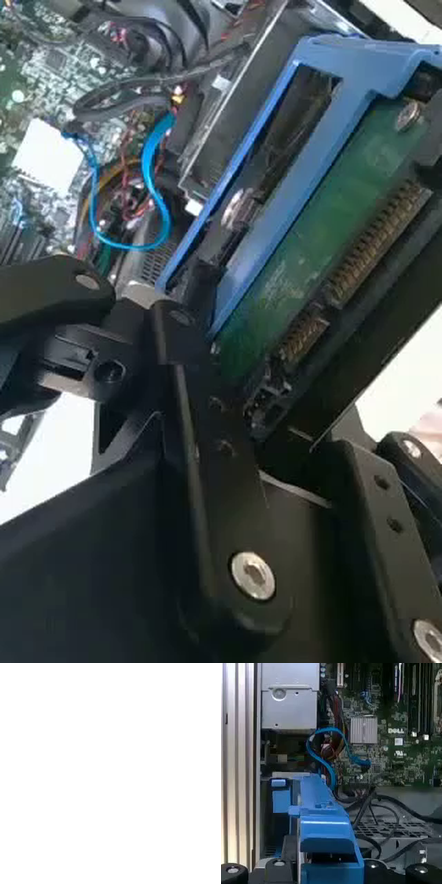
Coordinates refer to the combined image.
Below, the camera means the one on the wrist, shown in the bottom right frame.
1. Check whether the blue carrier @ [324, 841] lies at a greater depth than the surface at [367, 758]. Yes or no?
No
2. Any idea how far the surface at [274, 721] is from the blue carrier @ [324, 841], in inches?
9.1 in
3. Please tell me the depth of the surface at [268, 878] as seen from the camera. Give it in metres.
0.102 m
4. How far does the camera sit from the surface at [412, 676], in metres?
0.460 m
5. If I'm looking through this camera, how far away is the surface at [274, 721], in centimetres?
30.8 cm
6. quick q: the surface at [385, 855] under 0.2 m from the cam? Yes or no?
No
